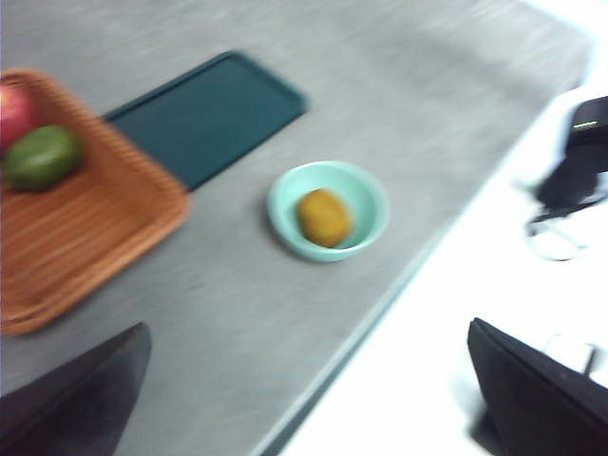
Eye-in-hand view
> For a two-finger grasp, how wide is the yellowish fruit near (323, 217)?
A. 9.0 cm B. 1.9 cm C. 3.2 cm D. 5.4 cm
D
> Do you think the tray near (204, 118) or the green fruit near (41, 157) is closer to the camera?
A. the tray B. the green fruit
B
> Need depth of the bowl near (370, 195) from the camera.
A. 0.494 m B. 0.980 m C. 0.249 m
A
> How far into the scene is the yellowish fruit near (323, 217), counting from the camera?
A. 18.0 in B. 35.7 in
A
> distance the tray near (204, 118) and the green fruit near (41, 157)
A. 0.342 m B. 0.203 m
B
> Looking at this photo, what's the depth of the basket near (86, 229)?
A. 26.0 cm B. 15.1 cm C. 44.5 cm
C
